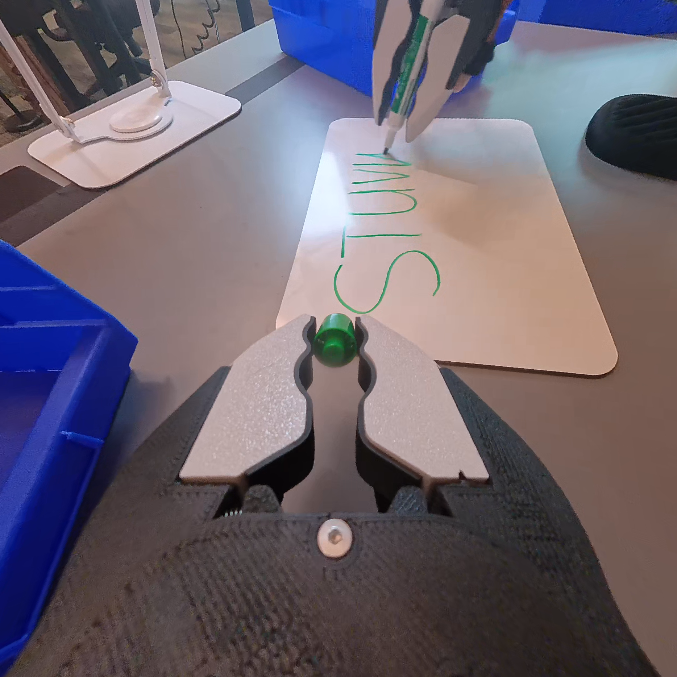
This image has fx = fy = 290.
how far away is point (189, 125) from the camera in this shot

about 36.2 cm

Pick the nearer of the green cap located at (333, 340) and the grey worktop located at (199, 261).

the green cap

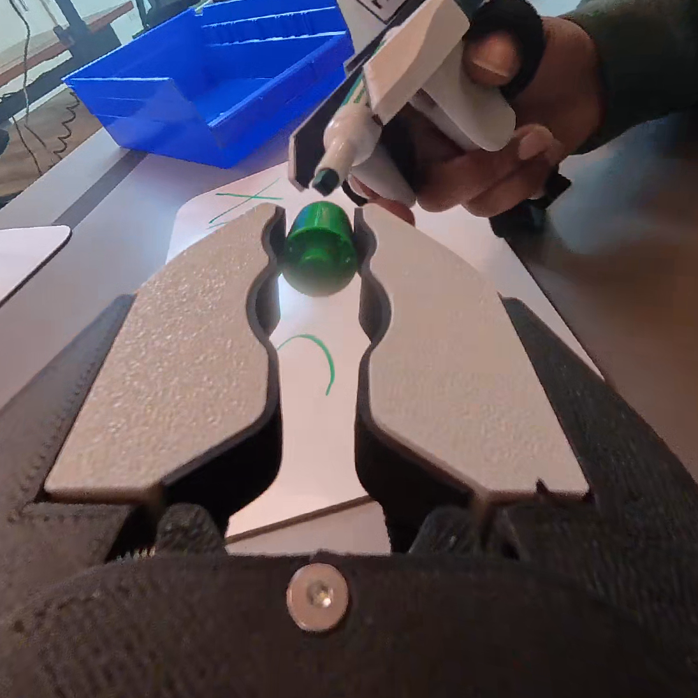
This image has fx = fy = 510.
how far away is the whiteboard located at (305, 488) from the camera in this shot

about 23.6 cm

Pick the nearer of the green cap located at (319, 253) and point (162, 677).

point (162, 677)

